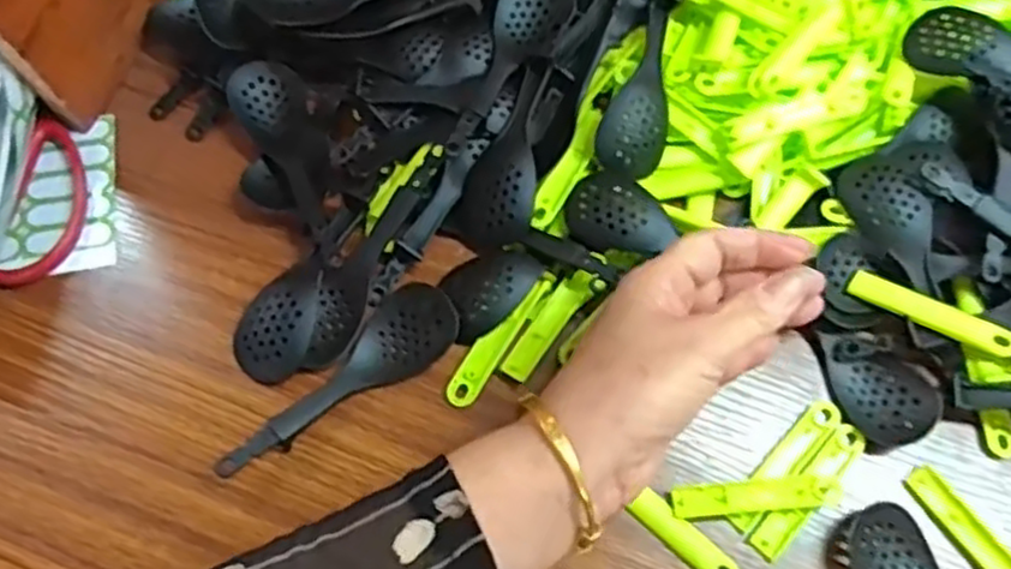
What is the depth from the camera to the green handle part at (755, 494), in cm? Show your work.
Edge pixels: (670, 504), (840, 488)
Actual span across the line of sight ~ 7.9 cm
Span in pixels = sqrt((840 - 670)**2 + (504 - 488)**2) = 171 px
Focal length ~ 830 px
Distance from the camera = focal length * actual span / span in pixels = 830 * 7.9 / 171 = 38.3 cm
